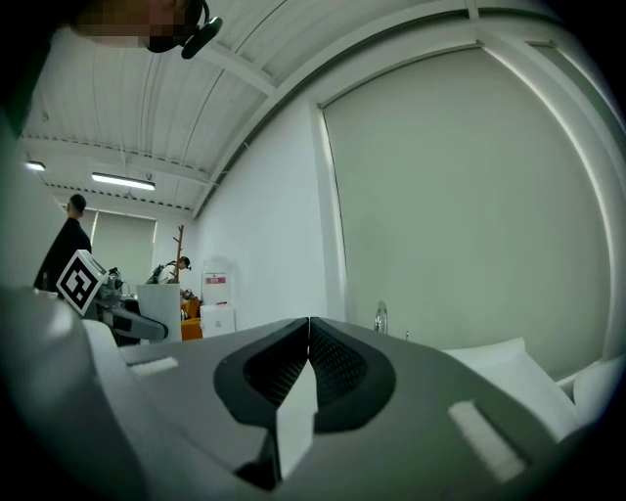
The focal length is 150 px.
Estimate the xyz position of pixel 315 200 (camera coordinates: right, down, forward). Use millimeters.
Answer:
(24, -279, 862)

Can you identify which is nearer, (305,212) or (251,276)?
(305,212)

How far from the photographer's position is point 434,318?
19.39 inches

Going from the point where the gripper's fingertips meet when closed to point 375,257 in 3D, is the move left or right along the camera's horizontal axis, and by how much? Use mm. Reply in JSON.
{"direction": "right", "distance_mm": 328}

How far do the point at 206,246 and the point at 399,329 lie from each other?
3.019 m

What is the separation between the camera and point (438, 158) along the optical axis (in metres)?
0.547

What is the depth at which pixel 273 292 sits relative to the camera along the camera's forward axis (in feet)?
3.321

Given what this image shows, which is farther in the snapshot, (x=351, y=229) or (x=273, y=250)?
(x=273, y=250)

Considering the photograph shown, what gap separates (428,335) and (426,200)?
0.623 meters

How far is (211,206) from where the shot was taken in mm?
2510

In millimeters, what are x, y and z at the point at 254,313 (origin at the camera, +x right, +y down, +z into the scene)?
(-482, 571, 1150)

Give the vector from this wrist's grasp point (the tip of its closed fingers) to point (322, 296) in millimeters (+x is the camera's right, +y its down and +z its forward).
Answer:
(65, 212, 659)

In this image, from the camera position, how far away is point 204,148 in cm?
172.7

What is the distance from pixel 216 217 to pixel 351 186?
2241mm

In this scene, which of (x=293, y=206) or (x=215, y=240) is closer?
(x=293, y=206)

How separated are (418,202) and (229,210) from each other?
2000 millimetres

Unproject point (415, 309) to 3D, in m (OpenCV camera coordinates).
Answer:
(0.467, 0.284, 0.555)

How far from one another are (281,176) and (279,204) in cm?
25.2

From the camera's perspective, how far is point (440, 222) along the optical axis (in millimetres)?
538

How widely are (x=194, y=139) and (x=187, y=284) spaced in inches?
126.22

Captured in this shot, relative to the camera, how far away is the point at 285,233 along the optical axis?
3.262 feet

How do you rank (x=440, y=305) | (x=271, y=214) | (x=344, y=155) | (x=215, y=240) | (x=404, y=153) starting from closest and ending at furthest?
(x=440, y=305) → (x=404, y=153) → (x=344, y=155) → (x=271, y=214) → (x=215, y=240)

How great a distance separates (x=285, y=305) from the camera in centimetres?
92.1

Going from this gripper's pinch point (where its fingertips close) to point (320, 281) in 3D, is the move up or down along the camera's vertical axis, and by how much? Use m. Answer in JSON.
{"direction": "down", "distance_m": 0.135}

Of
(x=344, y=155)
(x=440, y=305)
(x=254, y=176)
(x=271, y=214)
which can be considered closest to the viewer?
(x=440, y=305)

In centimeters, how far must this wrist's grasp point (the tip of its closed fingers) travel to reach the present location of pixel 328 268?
65.9

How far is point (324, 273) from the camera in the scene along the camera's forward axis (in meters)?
0.775
